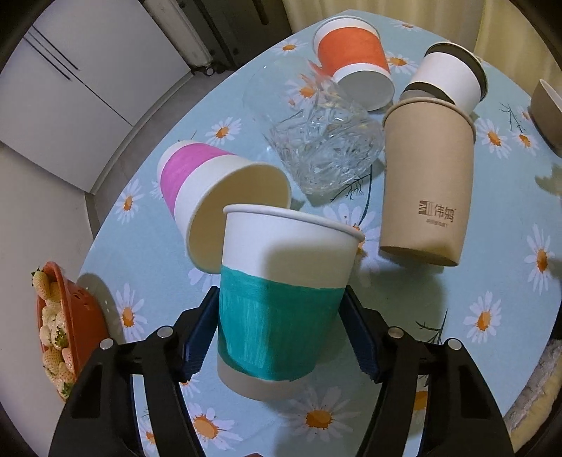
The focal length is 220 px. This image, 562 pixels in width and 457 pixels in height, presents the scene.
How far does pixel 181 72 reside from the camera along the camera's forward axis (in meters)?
0.955

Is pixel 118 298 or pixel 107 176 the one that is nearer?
pixel 118 298

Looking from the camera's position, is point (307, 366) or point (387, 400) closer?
point (387, 400)

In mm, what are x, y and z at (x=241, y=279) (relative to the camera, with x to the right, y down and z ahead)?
(-16, 18, 85)

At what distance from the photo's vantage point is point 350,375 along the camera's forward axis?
4.69 inches

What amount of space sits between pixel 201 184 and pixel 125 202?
0.199 metres

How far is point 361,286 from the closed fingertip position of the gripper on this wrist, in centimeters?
5.3

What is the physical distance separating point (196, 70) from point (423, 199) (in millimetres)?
1493

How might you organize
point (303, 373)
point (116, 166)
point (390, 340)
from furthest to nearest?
point (116, 166) → point (303, 373) → point (390, 340)

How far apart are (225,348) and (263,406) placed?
0.084 m

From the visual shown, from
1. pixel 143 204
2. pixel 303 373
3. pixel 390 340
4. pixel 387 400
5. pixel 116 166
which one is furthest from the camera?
pixel 116 166

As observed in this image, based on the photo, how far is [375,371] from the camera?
0.062 metres

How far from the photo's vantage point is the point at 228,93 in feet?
0.731

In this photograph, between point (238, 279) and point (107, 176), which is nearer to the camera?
point (238, 279)

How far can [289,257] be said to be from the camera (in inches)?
3.19

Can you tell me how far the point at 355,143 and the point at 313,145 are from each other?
26 millimetres

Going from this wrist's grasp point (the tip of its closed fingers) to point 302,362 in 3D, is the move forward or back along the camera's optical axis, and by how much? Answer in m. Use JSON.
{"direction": "back", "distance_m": 0.041}

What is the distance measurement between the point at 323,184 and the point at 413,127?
2.72 inches

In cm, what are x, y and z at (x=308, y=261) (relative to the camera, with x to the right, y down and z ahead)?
(1.0, 1.0, 8.2)

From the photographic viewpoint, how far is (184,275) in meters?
0.170

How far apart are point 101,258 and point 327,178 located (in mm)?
284

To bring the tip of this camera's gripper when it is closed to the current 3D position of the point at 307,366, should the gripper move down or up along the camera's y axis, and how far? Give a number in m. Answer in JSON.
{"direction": "down", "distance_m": 0.030}

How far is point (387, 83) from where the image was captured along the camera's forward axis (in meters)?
0.127

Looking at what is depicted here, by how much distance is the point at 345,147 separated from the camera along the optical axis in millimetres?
113

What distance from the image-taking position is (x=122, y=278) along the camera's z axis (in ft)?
0.625

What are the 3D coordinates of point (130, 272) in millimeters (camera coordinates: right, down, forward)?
(-161, 39, 188)

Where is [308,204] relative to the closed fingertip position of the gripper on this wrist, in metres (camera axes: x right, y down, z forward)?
(0.020, -0.058, 0.028)
